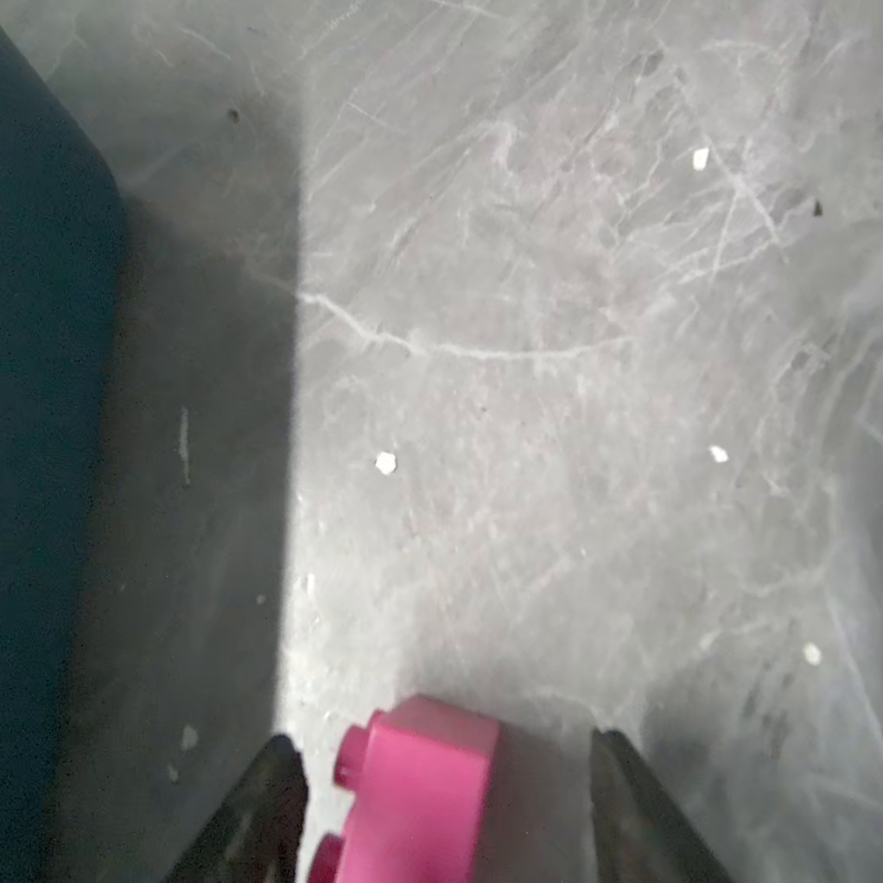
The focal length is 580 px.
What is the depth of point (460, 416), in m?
0.136
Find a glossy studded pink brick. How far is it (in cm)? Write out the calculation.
Location: (387, 882)
Edge pixels: (346, 822), (474, 854)
Size in the image = √((474 − 346)² + (854 − 822)²) = 132 px
Real size ≈ 2.0 cm
Distance from the camera = focal length × real size ÷ size in the image = 580 × 2.0 ÷ 132 = 8.8 cm
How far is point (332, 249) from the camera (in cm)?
15.3
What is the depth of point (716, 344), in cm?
13.2
